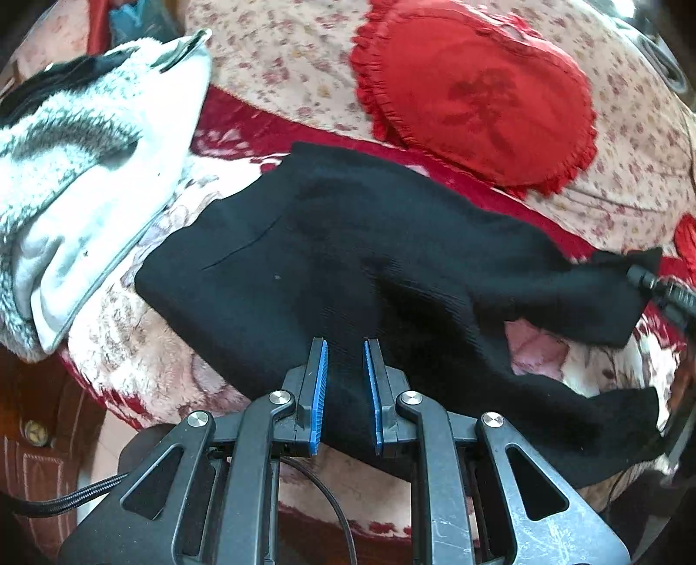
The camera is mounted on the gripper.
the spot at 448,191 vs the spot at 455,341 nearer camera: spot at 455,341
depth at the spot at 324,299 (cm): 17
lens-to-spot at 331,80 distance (cm): 39
range to the spot at 397,309 (cm): 16
